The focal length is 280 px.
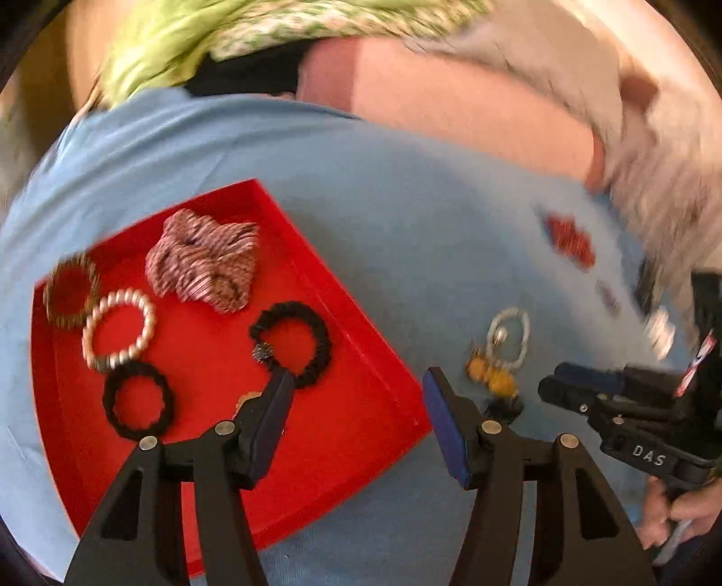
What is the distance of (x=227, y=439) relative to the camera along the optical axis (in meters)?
0.07

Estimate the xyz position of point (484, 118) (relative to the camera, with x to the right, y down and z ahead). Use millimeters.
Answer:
(258, -374, 434)

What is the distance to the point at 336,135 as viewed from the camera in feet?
1.19

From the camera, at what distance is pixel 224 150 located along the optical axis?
0.29 m

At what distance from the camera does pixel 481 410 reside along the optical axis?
17.8 centimetres

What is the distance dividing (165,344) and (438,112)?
1.848 feet

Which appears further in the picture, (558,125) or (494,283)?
(558,125)

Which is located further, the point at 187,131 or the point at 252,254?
the point at 187,131

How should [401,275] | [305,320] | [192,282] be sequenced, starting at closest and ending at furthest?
[192,282], [305,320], [401,275]

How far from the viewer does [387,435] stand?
0.520 ft

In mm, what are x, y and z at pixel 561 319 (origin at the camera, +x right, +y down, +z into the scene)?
(222, 21, 244)

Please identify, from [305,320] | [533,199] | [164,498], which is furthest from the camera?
[533,199]

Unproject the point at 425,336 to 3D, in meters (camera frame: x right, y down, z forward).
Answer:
(0.050, 0.027, 0.204)

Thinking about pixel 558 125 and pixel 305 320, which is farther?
pixel 558 125

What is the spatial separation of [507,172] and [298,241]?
17.22 inches

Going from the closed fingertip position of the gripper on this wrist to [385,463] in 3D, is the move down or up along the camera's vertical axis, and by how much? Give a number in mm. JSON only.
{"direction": "down", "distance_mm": 49}

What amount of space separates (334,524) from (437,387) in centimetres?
11.1

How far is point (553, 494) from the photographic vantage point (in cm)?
4.4

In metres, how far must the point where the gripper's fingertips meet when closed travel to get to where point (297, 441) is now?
0.06

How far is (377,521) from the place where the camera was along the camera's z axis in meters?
0.12

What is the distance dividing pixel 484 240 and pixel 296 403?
0.838 feet

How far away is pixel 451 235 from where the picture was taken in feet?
0.91

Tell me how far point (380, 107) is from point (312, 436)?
0.53 m

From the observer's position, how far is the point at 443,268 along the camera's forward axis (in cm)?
24.7

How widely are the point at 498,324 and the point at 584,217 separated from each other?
0.44 m

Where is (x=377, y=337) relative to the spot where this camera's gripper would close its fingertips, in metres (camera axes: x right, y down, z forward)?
(0.011, -0.014, 0.030)

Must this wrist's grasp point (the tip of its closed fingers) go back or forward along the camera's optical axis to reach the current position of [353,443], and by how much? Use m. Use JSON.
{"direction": "forward", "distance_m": 0.021}
